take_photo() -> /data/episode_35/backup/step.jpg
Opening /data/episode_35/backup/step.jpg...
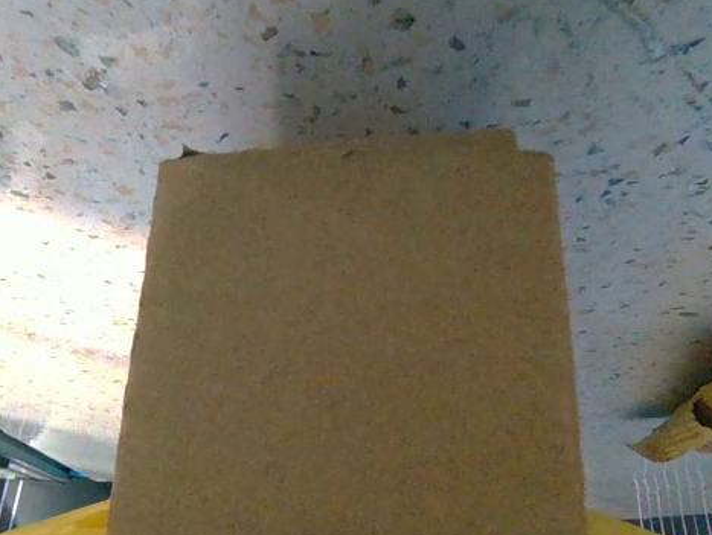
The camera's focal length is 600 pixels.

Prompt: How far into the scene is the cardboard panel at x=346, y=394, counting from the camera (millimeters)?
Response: roughly 67 mm

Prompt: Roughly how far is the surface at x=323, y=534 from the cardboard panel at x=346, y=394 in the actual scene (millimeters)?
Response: roughly 15 mm

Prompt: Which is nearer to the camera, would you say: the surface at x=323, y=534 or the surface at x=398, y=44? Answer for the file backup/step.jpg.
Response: the surface at x=323, y=534

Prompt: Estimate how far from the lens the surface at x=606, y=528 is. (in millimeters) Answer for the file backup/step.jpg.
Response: roughly 74 mm

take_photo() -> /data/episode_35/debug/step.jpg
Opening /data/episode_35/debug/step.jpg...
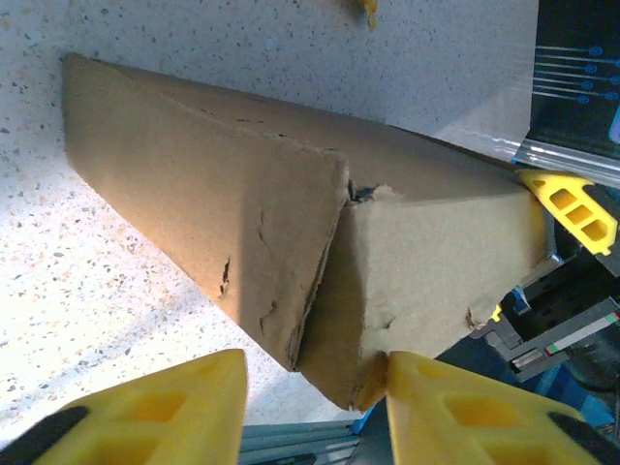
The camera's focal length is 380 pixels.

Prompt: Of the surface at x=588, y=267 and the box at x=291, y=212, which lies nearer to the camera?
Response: the box at x=291, y=212

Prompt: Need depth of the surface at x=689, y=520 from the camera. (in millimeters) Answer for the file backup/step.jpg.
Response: roughly 686 mm

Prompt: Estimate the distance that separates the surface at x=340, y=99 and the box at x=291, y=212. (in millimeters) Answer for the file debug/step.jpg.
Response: roughly 251 mm

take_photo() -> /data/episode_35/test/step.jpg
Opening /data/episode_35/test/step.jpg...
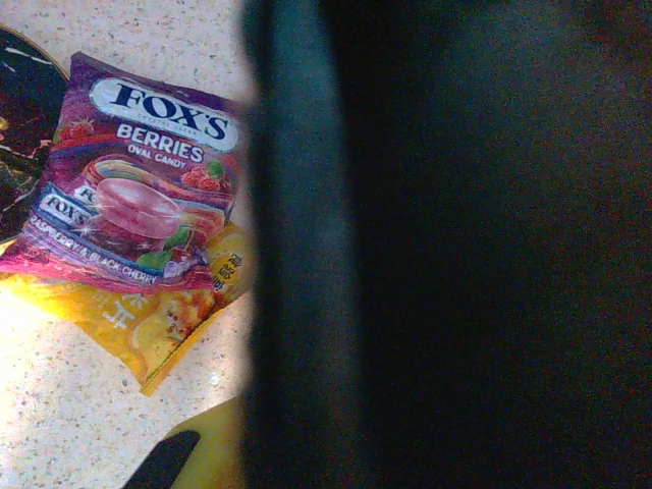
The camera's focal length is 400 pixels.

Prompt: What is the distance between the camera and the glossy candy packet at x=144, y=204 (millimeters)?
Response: roughly 248 mm

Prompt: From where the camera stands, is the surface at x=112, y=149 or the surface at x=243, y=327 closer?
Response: the surface at x=112, y=149

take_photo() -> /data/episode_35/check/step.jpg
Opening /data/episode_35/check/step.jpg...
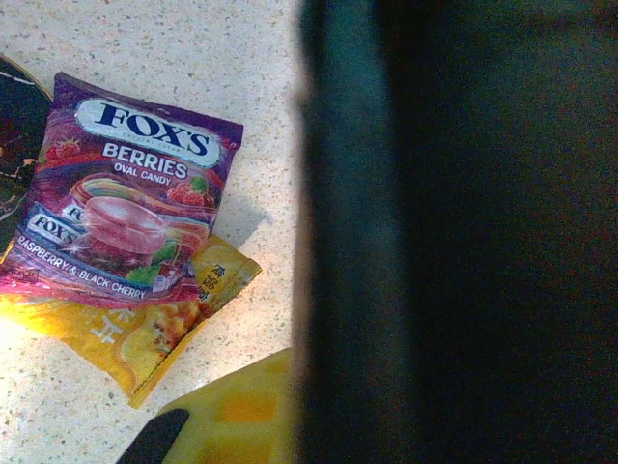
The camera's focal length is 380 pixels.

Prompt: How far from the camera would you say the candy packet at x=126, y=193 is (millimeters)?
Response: roughly 241 mm

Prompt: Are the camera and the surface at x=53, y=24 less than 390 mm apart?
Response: yep

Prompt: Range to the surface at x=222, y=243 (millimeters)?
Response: roughly 302 mm

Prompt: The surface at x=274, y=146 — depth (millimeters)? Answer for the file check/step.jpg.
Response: roughly 331 mm

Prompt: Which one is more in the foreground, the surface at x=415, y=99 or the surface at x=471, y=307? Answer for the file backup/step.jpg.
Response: the surface at x=471, y=307

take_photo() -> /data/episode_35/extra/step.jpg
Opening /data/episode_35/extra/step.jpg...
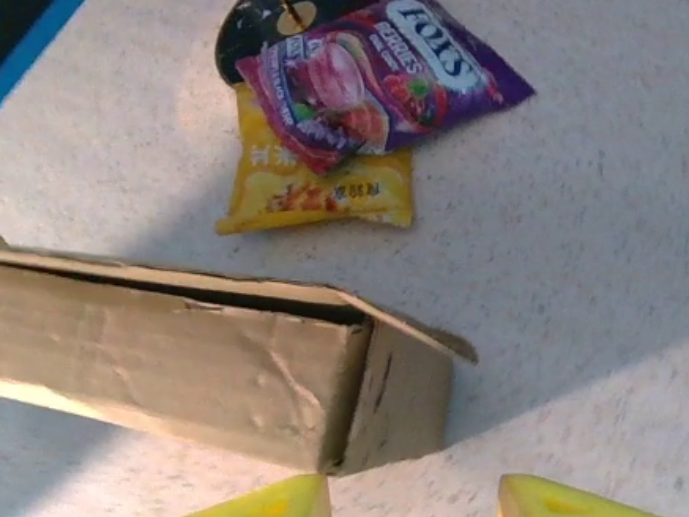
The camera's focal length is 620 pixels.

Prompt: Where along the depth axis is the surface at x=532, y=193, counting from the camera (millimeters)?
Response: roughly 373 mm

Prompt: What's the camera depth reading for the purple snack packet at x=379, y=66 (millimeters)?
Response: roughly 408 mm

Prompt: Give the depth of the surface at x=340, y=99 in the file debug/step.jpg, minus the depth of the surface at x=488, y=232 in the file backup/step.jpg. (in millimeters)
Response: 241 mm

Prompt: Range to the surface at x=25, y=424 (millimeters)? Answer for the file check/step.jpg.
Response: roughly 260 mm

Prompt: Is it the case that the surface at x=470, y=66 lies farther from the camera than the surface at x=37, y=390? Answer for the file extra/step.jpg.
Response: yep

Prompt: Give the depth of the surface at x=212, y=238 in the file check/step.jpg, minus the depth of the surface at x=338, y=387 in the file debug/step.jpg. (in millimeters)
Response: 210 mm

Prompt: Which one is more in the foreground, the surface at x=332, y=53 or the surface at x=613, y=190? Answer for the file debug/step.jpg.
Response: the surface at x=332, y=53

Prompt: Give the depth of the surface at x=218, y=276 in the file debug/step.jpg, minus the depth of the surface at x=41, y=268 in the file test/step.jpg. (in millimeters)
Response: -116 mm

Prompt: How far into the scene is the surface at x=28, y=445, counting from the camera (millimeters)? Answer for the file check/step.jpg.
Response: roughly 260 mm

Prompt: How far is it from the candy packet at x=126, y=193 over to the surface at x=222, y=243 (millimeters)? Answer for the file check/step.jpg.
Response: roughly 85 mm

